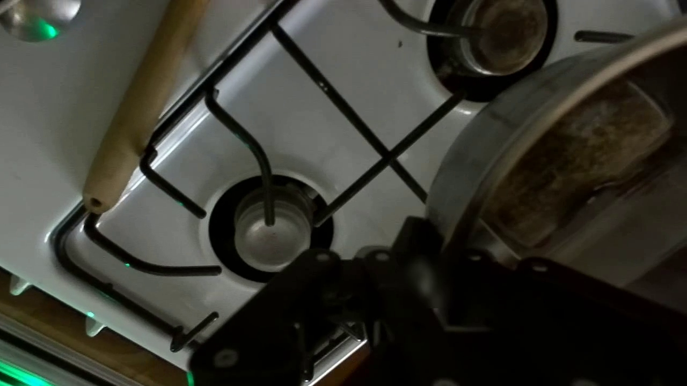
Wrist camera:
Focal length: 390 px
The real-world distance between point (322, 39) and point (275, 88) is approximately 1.8 inches.
The camera is separated from point (82, 282) by 11.5 inches.
Point (63, 292) is at a depth of 11.5 inches.
Point (154, 255) and point (322, 39) differ in depth, and the closer of them is point (322, 39).
The z-distance from the camera to point (293, 83) is 11.0 inches.
